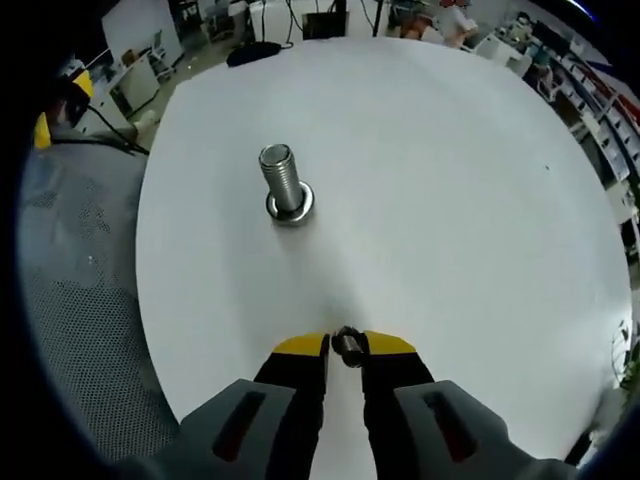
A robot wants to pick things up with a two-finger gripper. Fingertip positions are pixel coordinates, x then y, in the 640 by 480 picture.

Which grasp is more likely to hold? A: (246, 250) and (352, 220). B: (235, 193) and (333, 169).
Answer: B

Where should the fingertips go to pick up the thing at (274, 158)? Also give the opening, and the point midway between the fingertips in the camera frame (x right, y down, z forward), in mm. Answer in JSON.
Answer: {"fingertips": [[243, 200], [325, 172]], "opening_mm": 57, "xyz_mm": [-32, -36, 132]}

